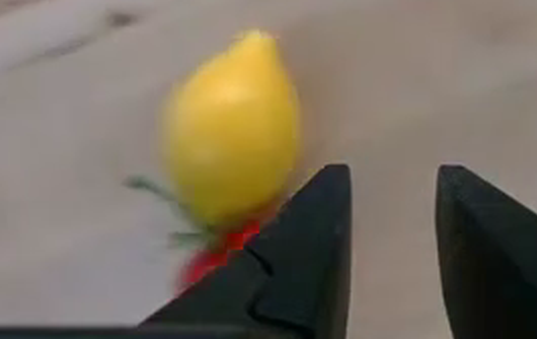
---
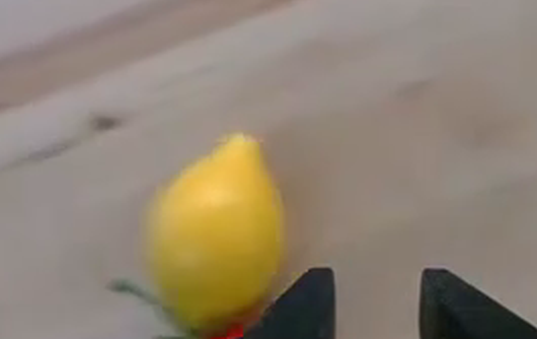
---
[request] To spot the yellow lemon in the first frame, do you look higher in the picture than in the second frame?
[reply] yes
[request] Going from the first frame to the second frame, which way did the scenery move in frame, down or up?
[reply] down
